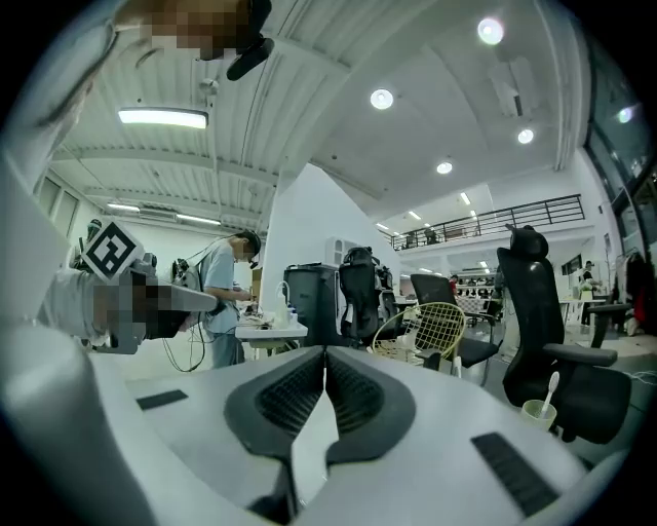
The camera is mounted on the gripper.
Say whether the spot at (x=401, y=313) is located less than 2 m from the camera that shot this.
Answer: Yes.
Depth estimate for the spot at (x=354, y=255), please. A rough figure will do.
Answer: 1.3 m.
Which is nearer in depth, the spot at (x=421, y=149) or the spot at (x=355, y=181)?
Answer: The spot at (x=421, y=149).
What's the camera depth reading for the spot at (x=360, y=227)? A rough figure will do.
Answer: 3.6 m.
